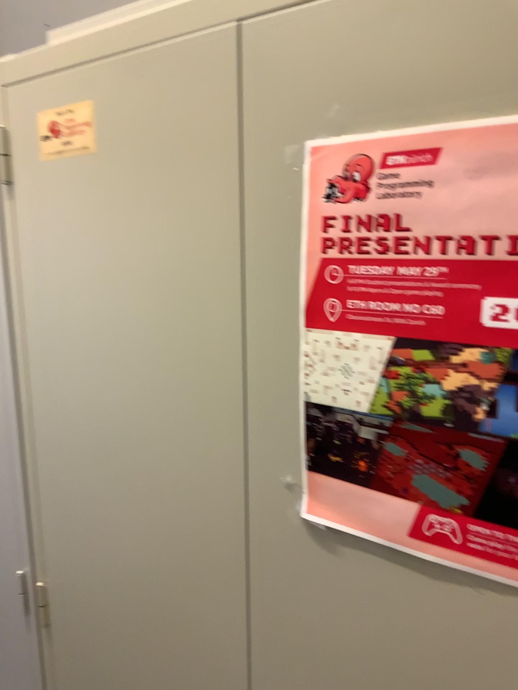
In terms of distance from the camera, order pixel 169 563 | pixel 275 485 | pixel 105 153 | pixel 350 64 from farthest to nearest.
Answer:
pixel 169 563 → pixel 105 153 → pixel 275 485 → pixel 350 64

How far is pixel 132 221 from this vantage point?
0.77 m

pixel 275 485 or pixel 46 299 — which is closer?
pixel 275 485

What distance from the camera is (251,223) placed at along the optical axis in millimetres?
659

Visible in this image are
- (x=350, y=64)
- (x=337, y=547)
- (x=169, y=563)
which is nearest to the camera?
(x=350, y=64)

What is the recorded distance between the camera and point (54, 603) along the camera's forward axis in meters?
1.05

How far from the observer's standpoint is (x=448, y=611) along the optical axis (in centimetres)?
58

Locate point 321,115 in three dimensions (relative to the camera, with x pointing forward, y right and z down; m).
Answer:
(0.58, 0.06, -0.23)

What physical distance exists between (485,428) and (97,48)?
680 millimetres

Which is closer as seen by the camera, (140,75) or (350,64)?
(350,64)

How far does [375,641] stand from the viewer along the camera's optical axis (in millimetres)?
644

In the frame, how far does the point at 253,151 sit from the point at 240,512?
0.44m

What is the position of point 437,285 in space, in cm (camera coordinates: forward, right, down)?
(53, 17, -5)

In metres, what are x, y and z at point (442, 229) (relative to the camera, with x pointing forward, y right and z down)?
(0.52, 0.17, -0.10)

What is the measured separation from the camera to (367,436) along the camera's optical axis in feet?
1.98

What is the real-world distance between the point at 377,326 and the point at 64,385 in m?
0.56

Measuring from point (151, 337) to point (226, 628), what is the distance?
1.36 ft

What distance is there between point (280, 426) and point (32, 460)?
57 centimetres

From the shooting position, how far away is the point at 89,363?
878 millimetres

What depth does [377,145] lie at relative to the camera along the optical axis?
549 millimetres

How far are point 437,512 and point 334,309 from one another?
23 cm

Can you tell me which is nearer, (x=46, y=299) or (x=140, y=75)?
(x=140, y=75)

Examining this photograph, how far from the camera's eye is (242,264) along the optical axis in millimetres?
676
